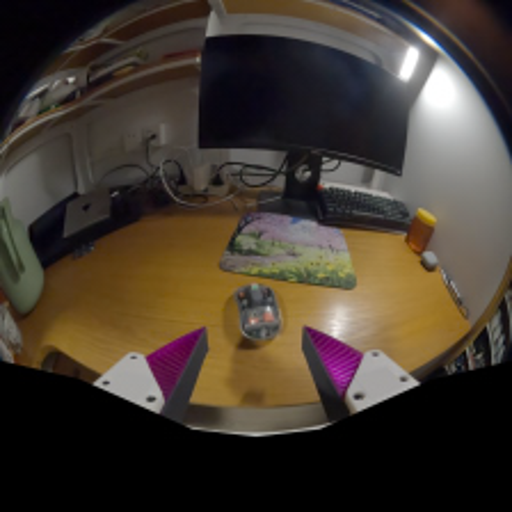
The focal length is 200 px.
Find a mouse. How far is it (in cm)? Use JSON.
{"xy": [259, 318], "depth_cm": 26.0}
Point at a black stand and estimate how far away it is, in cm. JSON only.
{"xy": [298, 197], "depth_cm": 59.0}
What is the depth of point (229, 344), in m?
0.25
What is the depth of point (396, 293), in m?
0.33
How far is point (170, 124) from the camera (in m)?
0.56
